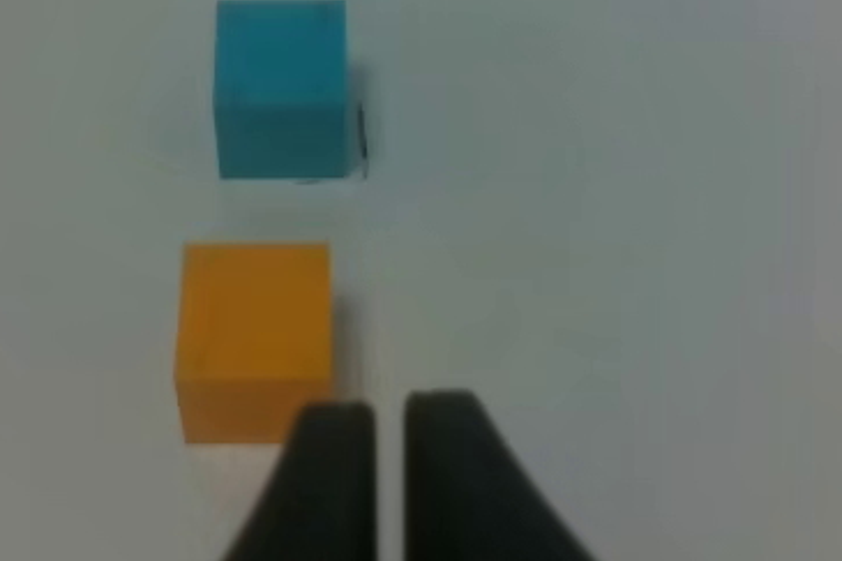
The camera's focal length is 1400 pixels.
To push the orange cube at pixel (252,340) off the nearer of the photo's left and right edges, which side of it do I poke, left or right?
right
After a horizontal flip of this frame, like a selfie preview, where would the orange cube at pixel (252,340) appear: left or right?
right
